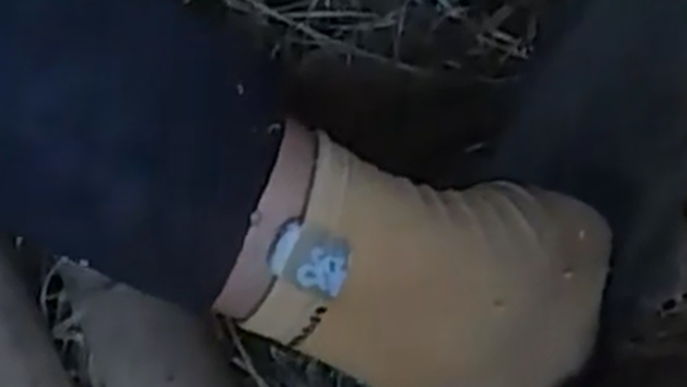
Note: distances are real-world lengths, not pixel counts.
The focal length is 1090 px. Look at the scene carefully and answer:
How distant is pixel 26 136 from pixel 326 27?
23.0cm

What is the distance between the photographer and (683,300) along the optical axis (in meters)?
0.544

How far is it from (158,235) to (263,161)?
0.162 feet

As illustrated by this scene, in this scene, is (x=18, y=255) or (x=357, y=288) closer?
(x=357, y=288)

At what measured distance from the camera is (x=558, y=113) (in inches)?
19.67

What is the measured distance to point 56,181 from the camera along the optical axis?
0.392 meters

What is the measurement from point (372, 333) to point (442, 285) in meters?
0.034

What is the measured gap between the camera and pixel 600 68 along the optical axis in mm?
501

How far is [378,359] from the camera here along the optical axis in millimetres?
438

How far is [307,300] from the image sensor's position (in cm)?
42.5

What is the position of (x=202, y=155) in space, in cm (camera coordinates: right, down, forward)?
(-5.2, -1.4, 40.3)

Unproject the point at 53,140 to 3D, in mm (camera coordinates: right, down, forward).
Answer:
(-99, -18, 371)

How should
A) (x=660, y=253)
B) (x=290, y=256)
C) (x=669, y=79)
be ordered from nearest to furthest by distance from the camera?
(x=290, y=256), (x=669, y=79), (x=660, y=253)

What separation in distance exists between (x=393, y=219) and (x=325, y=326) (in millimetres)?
50

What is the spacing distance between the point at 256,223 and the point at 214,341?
0.251ft

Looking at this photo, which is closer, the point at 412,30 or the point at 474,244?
the point at 474,244

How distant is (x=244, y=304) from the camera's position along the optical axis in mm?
432

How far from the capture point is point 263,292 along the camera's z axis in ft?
1.393

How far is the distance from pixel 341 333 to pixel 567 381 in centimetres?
9.7

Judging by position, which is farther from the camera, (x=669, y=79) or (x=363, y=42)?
(x=363, y=42)

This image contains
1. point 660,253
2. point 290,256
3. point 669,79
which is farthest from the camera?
point 660,253

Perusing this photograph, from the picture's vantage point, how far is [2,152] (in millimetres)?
380

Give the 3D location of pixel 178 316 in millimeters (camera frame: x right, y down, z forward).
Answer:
(-69, 52, 459)
